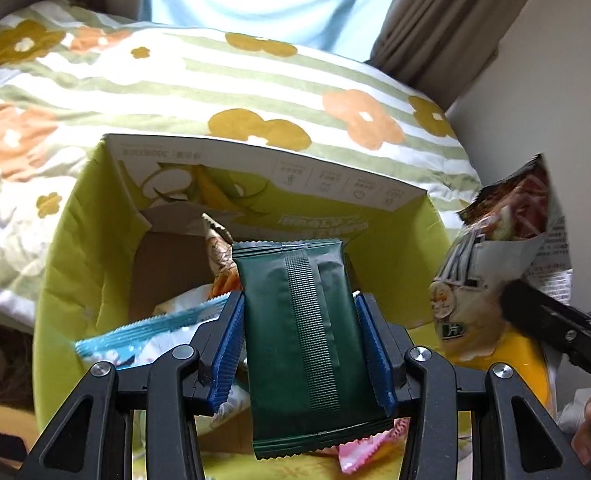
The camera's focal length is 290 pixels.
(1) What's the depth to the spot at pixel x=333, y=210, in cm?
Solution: 29.4 cm, roughly.
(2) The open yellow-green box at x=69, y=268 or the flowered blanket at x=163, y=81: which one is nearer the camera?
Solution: It looks like the open yellow-green box is nearer.
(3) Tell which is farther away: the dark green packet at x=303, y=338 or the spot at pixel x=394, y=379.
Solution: That's the dark green packet at x=303, y=338.
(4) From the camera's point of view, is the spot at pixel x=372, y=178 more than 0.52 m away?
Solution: no
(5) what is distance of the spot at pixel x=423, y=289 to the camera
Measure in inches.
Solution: About 10.6 in from the camera.
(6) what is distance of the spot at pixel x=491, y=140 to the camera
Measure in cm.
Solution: Somewhere near 100.0 cm.
